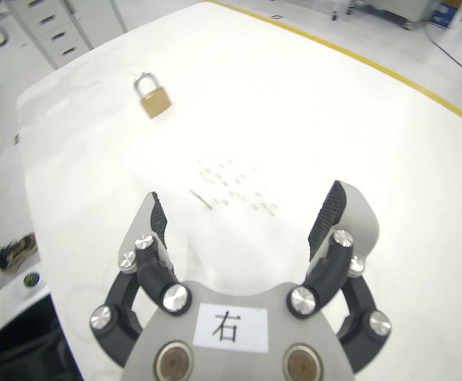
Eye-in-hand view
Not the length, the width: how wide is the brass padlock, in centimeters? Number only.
3.8
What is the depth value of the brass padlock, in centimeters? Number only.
27.0
